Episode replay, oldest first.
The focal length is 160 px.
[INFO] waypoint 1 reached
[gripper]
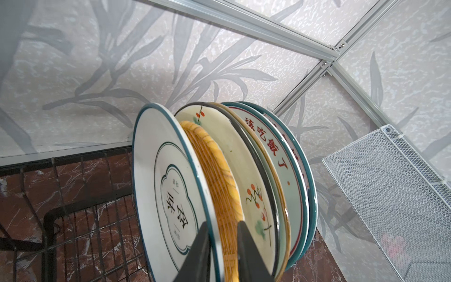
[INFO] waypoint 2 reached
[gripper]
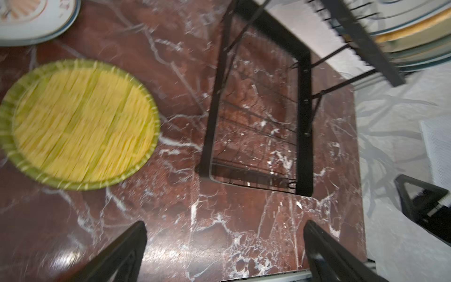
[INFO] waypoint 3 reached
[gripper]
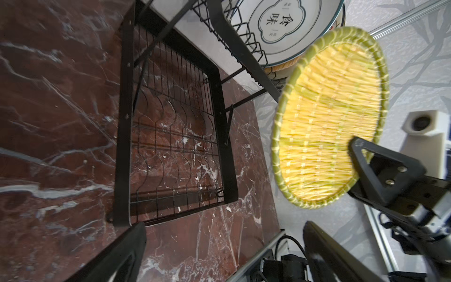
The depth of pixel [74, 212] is 8.5 in.
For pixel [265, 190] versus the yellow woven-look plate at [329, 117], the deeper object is pixel [265, 190].
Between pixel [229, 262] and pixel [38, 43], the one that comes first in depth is pixel [38, 43].
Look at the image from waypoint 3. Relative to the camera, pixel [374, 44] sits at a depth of 6.2 in.
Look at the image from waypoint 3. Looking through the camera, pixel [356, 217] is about 25.8 in away.
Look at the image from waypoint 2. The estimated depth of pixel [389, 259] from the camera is 23.0 in.
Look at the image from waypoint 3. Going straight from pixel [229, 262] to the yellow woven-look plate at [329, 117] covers 17.1 in.
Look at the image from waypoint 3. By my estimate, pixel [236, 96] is 30.8 in from the camera.
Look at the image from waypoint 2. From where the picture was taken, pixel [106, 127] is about 9.9 in away.
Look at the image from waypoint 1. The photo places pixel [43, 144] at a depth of 14.6 in.
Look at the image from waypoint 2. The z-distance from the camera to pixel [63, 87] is 9.0 in.
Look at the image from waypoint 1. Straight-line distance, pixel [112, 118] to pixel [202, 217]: 15.7 in.
